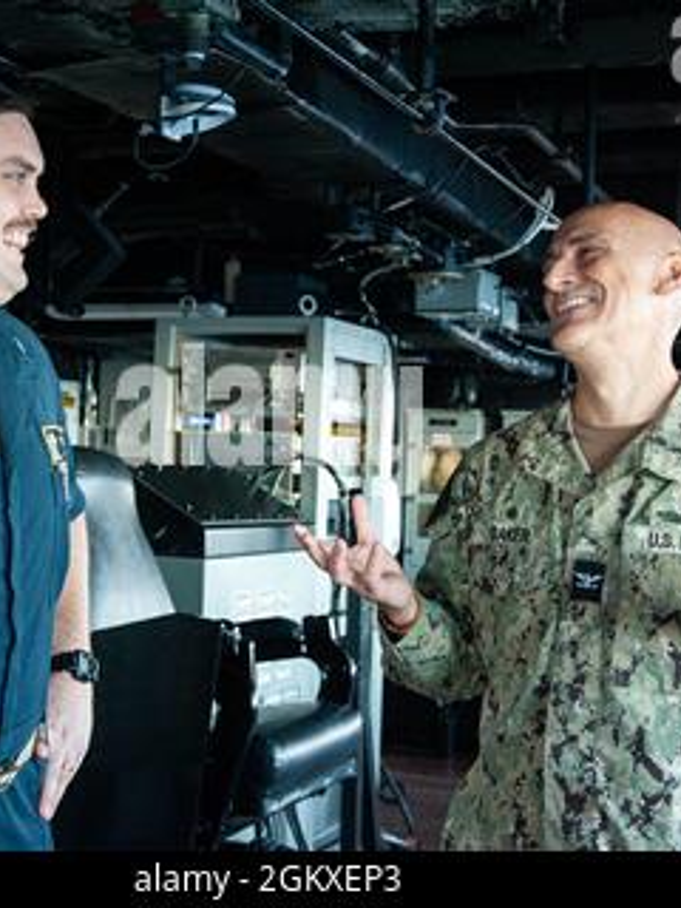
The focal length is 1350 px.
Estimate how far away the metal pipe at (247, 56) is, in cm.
343.8
